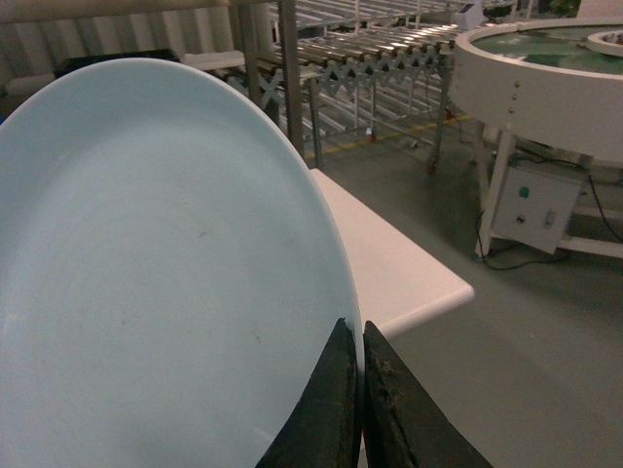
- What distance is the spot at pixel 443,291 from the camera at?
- That's 21.6 inches.
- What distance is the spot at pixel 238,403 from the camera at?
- That's 4.6 inches.
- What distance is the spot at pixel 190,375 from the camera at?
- That's 4.9 inches.
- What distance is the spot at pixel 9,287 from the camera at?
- That's 5.9 inches.
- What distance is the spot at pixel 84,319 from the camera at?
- That's 5.6 inches.
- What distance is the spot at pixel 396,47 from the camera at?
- That's 75.5 inches.
